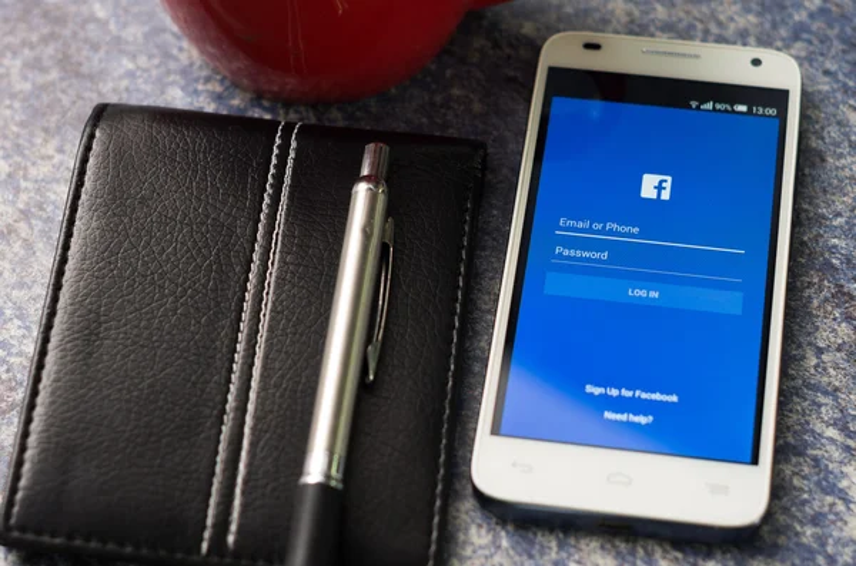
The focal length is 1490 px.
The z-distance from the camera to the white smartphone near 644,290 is 34 cm.
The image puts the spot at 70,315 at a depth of 33 cm.
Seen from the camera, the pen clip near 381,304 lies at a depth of 33 cm.
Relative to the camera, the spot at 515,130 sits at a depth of 37 cm.
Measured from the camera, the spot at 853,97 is 37 cm away.
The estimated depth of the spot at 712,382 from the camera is 33 cm.
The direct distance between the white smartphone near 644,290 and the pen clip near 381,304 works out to 6 cm.
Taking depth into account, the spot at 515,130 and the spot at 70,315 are 12 cm apart.
